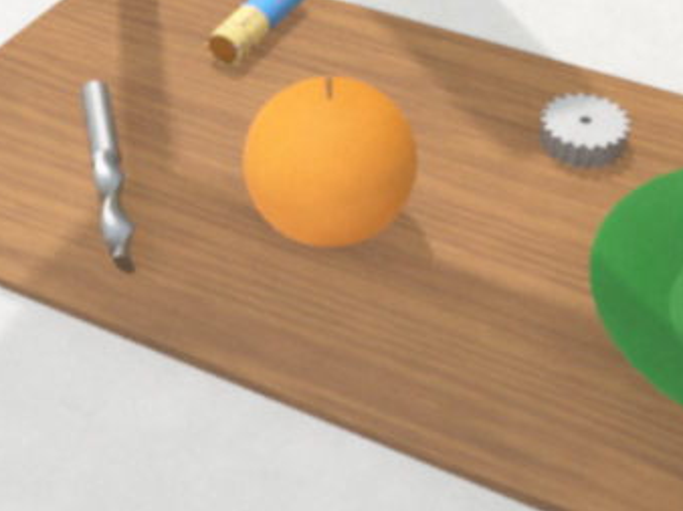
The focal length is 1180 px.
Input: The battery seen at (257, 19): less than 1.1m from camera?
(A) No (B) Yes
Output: (B)
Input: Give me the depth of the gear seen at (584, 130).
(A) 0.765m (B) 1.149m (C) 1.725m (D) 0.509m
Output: (D)
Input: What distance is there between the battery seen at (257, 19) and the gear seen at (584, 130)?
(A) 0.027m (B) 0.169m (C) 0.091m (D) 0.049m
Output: (B)
